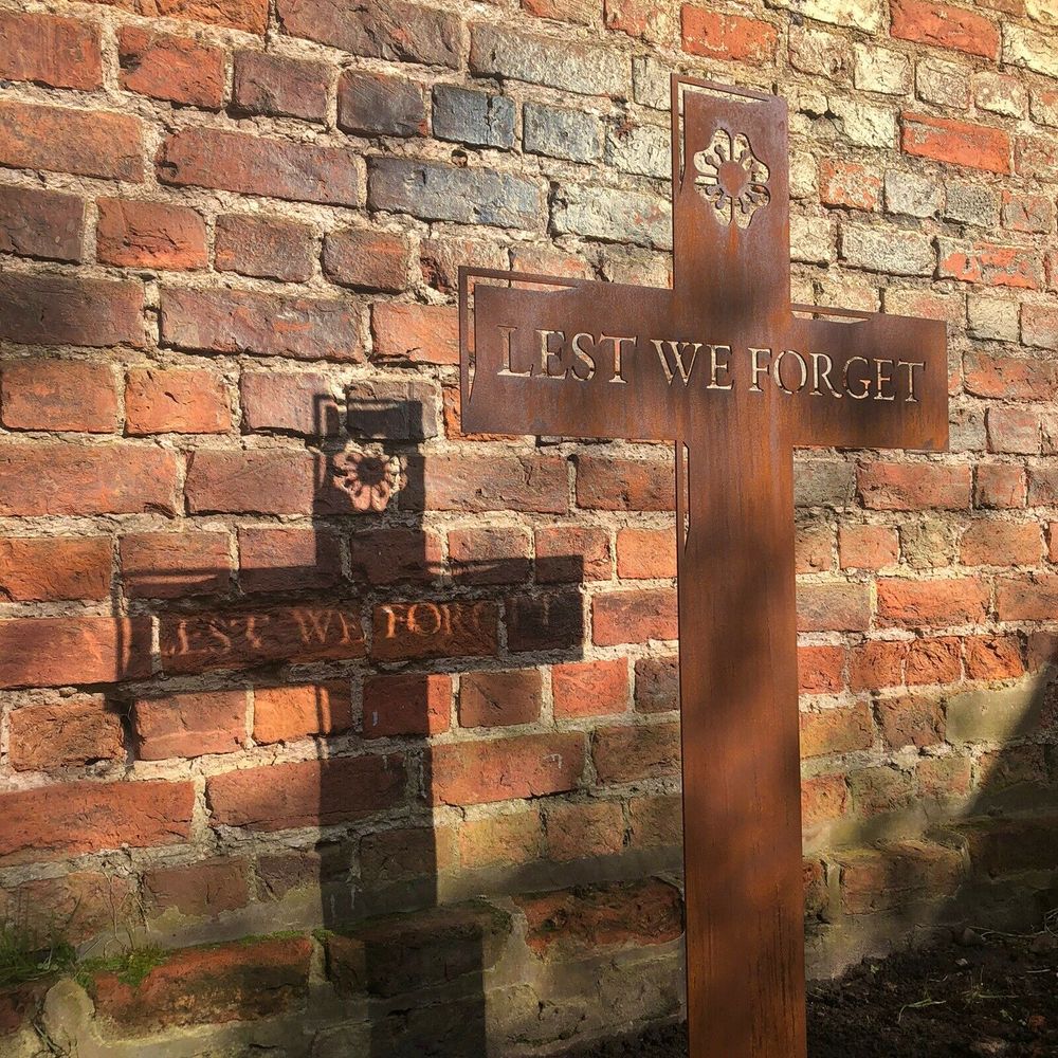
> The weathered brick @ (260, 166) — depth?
1.59 m
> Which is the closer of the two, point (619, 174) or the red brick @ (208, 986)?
the red brick @ (208, 986)
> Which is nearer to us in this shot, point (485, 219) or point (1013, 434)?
point (485, 219)
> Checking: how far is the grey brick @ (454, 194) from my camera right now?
1.68 m
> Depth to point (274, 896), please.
1.59 m
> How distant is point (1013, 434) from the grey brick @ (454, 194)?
0.82 m
